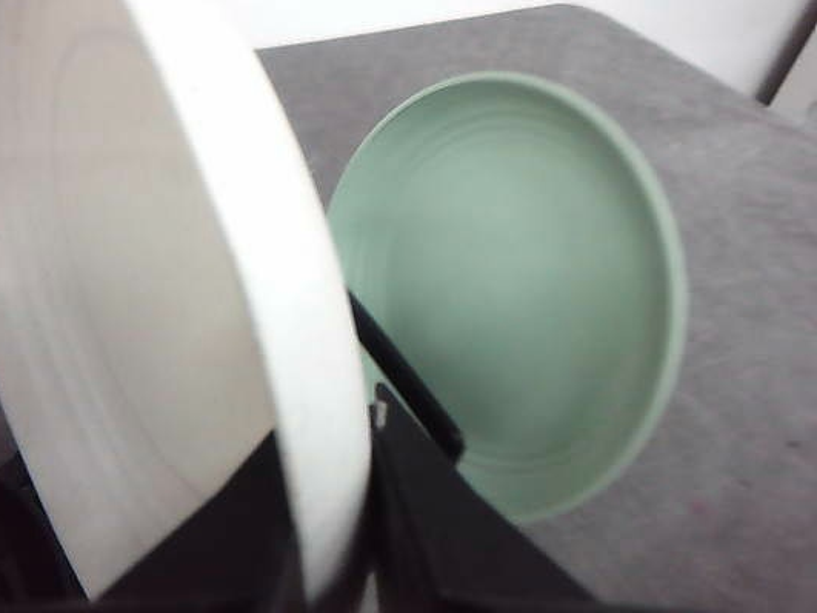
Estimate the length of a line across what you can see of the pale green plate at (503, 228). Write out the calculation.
Actual size ≈ 19.0 cm
Opposite edges: (419, 94), (636, 454)
Size in the image = √((636 − 419)² + (454 − 94)²) = 420 px
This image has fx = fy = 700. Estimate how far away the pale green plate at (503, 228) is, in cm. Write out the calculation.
Depth = focal length × actual size ÷ size in the image = 700 × 19.0 ÷ 420 = 31.7 cm
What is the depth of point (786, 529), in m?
0.38
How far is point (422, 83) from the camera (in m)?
0.70
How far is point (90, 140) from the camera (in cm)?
17.6
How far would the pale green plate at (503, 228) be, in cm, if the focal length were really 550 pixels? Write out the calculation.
Depth = focal length × actual size ÷ size in the image = 550 × 19.0 ÷ 420 = 24.9 cm
